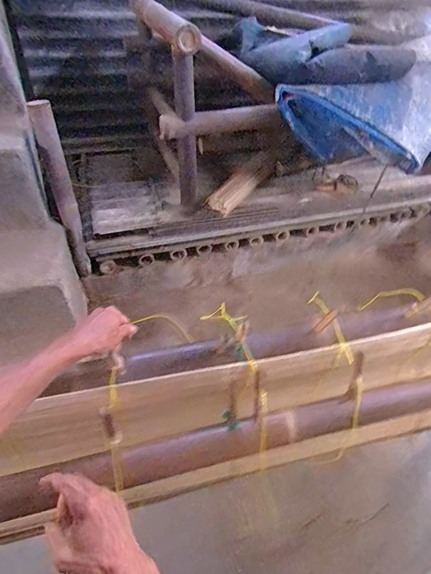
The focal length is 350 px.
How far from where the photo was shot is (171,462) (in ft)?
1.499

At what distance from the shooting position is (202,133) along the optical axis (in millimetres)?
1409

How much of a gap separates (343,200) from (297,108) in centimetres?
51.8

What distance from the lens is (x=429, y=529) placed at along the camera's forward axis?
1.157 meters

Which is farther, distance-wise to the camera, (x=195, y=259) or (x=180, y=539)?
(x=195, y=259)

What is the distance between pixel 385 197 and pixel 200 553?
165.3cm

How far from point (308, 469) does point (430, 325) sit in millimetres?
832

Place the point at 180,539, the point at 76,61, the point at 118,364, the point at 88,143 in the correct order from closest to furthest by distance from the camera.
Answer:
the point at 118,364 → the point at 180,539 → the point at 76,61 → the point at 88,143

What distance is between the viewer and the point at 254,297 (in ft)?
6.011

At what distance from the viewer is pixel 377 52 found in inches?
47.84

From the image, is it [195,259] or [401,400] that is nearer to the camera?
[401,400]

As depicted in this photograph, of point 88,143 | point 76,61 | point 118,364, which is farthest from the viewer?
point 88,143

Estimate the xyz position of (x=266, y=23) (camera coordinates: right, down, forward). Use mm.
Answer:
(220, -1133, 1487)

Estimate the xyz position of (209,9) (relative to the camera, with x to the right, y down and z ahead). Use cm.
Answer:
(-2.9, -133.2, 166.0)

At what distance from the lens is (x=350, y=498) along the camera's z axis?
1185 mm

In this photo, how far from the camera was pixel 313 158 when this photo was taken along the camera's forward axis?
1576 mm

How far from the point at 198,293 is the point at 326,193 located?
0.797m

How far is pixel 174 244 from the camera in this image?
154.8 centimetres

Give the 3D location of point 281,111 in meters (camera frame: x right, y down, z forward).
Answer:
(0.251, -0.666, 1.315)

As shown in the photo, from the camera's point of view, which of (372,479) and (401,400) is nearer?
(401,400)

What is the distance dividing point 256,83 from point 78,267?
1107 millimetres

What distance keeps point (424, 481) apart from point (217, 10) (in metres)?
2.189

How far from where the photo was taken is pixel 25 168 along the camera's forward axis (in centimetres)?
114.5
